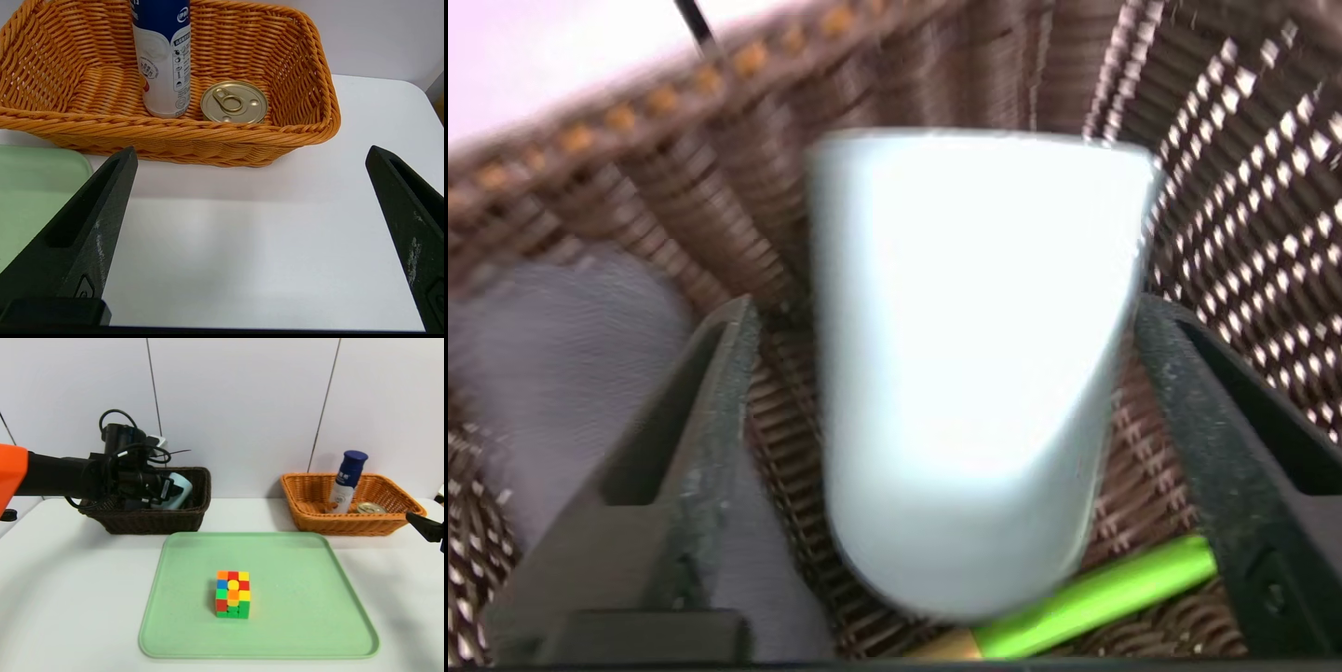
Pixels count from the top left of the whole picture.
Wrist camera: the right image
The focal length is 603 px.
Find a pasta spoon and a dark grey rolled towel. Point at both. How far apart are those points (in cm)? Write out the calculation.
Pasta spoon: at (1098, 598), depth ≈ 16.6 cm
Dark grey rolled towel: at (557, 374), depth ≈ 14.8 cm
Offset across the image ≈ 15.3 cm
Depth offset = 16.6 − 14.8 = 1.8 cm
Distance = √(offset across the image² + depth offset²) = √(15.3² + 1.8²) = 15.4 cm
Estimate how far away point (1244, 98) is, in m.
0.148
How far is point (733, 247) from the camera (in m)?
0.173
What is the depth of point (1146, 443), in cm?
19.2
